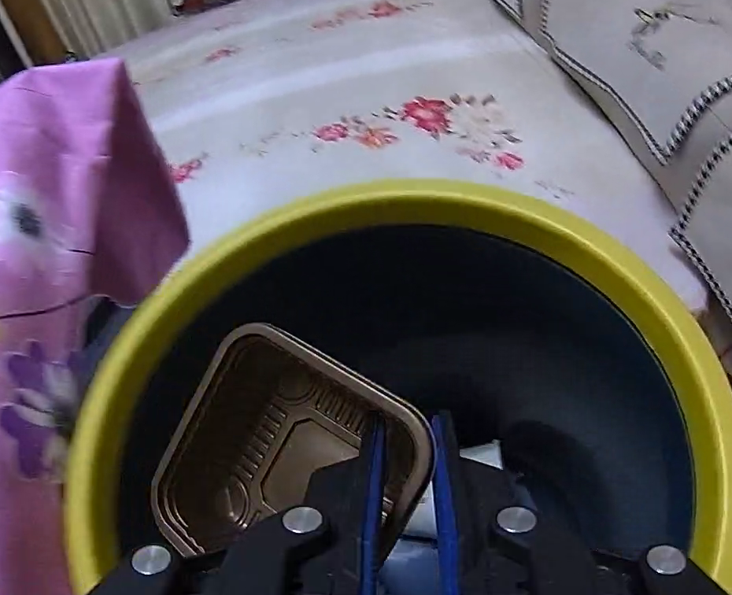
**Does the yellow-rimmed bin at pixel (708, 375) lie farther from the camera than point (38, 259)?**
No.

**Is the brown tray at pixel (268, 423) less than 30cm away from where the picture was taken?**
Yes.

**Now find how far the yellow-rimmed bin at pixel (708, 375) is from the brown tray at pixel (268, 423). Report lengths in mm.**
136

